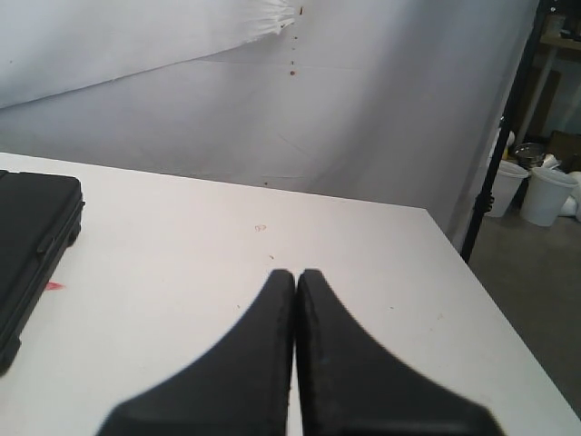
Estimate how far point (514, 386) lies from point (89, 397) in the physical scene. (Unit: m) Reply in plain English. The vector from point (89, 397) to point (514, 386) has a length of 0.361 m.
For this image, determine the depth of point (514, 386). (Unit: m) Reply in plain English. The camera depth at point (514, 386) is 0.412 m.
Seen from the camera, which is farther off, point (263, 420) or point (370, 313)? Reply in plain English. Checking point (263, 420) against point (370, 313), the farther from the camera turns out to be point (370, 313).
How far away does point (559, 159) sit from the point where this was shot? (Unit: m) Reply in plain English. From the viewpoint of this photo, point (559, 159) is 3.494 m away.
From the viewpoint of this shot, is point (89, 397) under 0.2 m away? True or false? false
